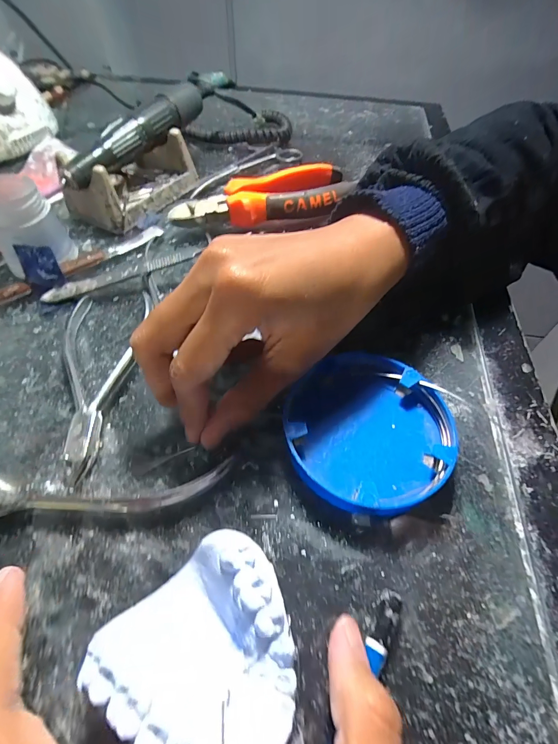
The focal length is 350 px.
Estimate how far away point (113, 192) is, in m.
0.27
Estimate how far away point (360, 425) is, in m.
0.16
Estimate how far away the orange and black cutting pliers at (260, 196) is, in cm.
28.0
